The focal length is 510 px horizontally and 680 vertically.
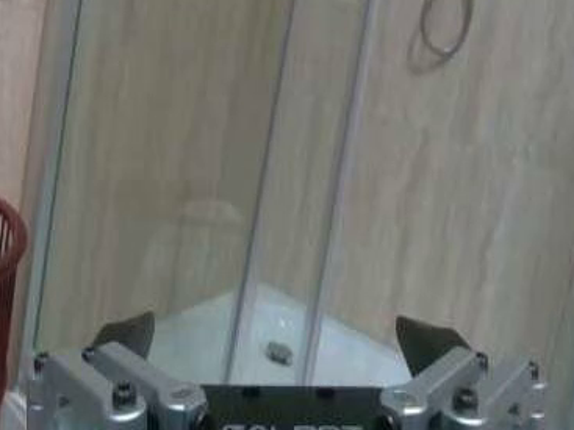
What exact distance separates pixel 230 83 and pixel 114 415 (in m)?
0.518

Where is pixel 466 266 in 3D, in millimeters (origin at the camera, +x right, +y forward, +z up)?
(416, 1240, -87)

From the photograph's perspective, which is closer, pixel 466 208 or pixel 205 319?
pixel 205 319

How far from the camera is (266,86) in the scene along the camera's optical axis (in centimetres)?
60.2

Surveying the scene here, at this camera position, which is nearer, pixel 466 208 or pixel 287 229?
pixel 287 229

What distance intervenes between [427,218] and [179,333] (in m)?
0.783

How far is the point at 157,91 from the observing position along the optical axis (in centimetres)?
66.7

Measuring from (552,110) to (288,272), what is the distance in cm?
82.3

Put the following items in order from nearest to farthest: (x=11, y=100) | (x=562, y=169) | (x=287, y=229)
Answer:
(x=287, y=229), (x=11, y=100), (x=562, y=169)

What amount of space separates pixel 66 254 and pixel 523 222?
964 mm

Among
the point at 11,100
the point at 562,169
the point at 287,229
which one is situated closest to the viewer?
the point at 287,229

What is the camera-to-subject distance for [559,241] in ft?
3.807

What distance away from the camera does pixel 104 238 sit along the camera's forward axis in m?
0.713

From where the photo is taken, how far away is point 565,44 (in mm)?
1128

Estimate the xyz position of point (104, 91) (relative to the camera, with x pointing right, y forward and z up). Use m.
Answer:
(-0.264, 0.707, 0.133)

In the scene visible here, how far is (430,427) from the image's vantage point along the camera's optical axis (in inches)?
5.35

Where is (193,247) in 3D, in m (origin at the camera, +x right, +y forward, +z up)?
(-0.121, 0.649, -0.030)

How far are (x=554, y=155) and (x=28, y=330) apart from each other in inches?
42.38

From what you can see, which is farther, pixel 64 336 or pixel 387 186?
pixel 387 186

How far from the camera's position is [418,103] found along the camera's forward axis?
49.98 inches

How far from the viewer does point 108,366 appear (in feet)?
0.481

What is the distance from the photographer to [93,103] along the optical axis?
0.717 metres

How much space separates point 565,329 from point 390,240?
39.9cm
